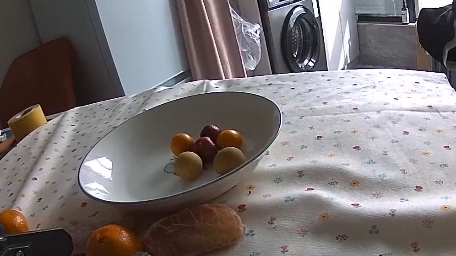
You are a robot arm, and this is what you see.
Input: Pushing the bread roll at column 192, row 232 in a straight line until it touches the yellow tape roll at column 24, row 122: which way does the bread roll at column 192, row 232 travel in the camera's view, right or left?
Output: Left
Input: Would the bread roll at column 192, row 232 have to move leftward in the image to sit directly above or below the yellow tape roll at column 24, row 122?
Output: Yes
Input: Dragging the white bowl at column 128, row 168 to the left in the image: away from the centre or toward the centre?
Output: Away from the centre
